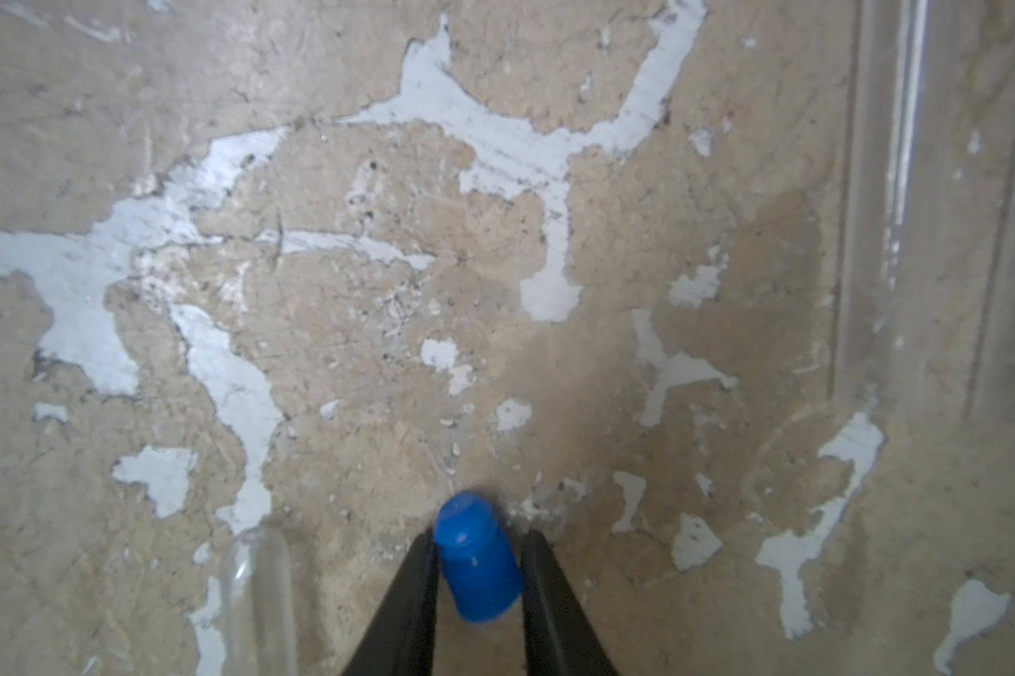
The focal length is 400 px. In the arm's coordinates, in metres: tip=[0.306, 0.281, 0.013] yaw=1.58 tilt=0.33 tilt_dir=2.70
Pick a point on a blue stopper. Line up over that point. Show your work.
Blue stopper: at (482, 573)
Spot straight below the gripper: (480, 556)
Gap right in the picture ≈ -0.001 m
Gap up in the picture ≈ 0.003 m
Picture right, in the arm's axes = (cos(yaw), sin(yaw)) = (cos(1.58), sin(1.58)) = (-0.009, 1.000)
Picture up, in the arm's axes = (-sin(yaw), cos(yaw)) = (-1.000, -0.009)
Move = gap right × picture right + gap up × picture up = -0.001 × (-0.009, 1.000) + 0.003 × (-1.000, -0.009) = (-0.003, -0.001) m
Goal = tip + move = (0.306, 0.281) + (-0.003, -0.001) = (0.303, 0.280) m
Length of the move = √((-0.003)² + (-0.001)²) = 0.003 m
Lined up already (within 0.02 m)? 0.003 < 0.02, so yes
